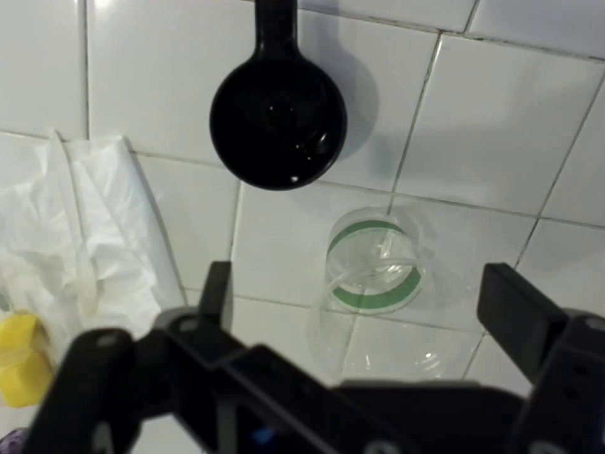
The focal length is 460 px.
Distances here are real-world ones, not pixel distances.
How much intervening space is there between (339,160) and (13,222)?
25.5 cm

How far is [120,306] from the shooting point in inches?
14.72

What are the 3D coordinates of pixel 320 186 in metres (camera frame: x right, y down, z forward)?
(0.013, -0.030, 0.342)

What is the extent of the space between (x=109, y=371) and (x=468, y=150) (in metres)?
0.298

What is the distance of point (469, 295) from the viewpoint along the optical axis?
0.390m

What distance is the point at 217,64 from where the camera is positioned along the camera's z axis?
0.301 m

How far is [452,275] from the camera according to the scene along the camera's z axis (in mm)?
381

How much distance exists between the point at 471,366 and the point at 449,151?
0.207 metres

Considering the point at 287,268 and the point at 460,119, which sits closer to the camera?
the point at 460,119

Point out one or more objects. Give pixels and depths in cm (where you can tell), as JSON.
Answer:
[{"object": "black measuring cup", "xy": [278, 125], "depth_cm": 31.6}, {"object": "green band", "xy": [382, 300]}]

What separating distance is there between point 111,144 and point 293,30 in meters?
0.158

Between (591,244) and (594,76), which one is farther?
(591,244)

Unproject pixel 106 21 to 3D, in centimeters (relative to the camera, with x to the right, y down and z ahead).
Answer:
(-12.5, -13.1, 28.8)

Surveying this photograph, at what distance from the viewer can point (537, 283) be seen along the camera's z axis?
38.6 centimetres

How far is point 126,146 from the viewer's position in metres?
0.321

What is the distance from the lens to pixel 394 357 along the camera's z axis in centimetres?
41.9

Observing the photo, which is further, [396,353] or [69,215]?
[396,353]

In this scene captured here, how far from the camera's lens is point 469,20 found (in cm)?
29.5
